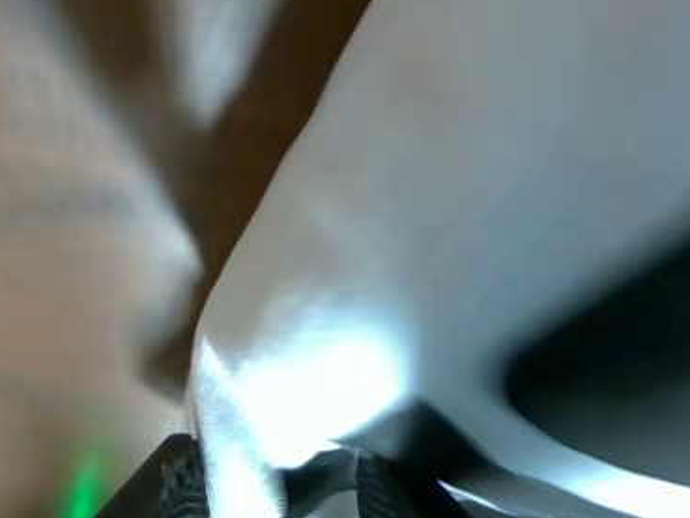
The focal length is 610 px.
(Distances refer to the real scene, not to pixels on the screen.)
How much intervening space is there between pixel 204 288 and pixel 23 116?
0.044m

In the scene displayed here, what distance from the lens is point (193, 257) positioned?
105mm

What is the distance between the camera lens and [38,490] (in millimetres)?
162

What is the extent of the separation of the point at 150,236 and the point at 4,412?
68mm

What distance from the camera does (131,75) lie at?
0.080 m

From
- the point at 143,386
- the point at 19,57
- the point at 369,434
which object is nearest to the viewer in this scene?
the point at 19,57

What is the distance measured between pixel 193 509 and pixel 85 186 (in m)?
0.051

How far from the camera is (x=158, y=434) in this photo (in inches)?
5.78

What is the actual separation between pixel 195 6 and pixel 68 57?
1.9cm

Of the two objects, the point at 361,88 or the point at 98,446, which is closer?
the point at 361,88

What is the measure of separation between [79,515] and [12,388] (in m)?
0.069

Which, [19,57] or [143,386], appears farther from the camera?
[143,386]

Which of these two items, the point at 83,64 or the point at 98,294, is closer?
the point at 83,64

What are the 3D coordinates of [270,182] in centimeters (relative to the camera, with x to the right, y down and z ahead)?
(-1.2, -1.2, 9.5)

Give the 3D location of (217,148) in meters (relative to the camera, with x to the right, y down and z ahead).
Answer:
(-0.019, -0.017, 0.090)

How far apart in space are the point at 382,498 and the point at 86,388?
7.8 centimetres

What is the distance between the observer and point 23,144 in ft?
0.278

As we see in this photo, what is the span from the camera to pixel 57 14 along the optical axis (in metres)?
0.072

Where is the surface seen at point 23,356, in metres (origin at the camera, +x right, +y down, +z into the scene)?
(-0.066, 0.020, 0.119)

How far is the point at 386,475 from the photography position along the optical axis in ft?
0.269

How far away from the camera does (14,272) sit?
4.02 inches

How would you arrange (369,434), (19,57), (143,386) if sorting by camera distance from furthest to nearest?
(143,386) → (369,434) → (19,57)

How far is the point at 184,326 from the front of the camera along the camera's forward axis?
11.8 cm
